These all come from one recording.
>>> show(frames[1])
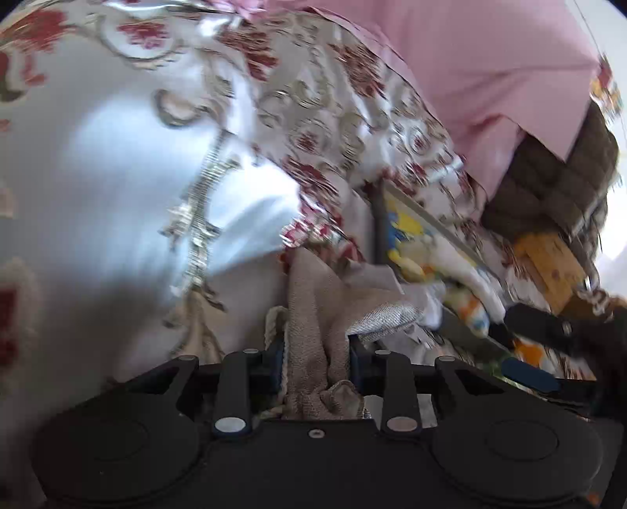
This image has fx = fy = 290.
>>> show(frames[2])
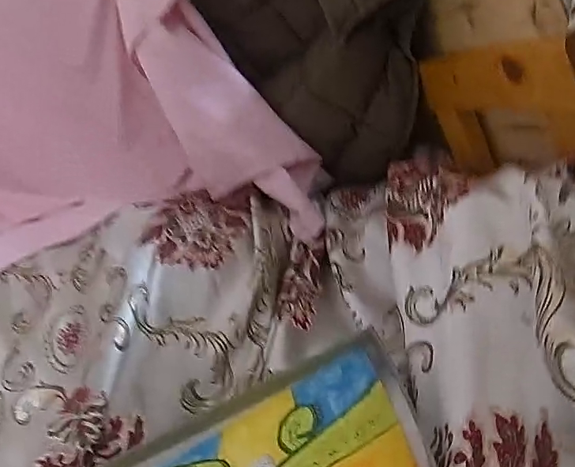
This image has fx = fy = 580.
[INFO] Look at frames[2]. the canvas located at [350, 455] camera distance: 368 millimetres
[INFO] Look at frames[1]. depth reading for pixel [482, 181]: 703 millimetres
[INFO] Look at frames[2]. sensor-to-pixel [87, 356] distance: 568 millimetres
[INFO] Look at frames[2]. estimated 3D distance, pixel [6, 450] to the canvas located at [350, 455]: 366 millimetres
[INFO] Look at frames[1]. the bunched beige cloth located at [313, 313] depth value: 141 millimetres
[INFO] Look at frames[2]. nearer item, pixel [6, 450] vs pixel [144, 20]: pixel [6, 450]
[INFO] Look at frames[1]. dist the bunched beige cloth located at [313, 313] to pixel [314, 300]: 9 millimetres
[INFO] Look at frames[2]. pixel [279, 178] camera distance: 684 millimetres
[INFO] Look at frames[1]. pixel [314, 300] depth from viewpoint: 148 millimetres
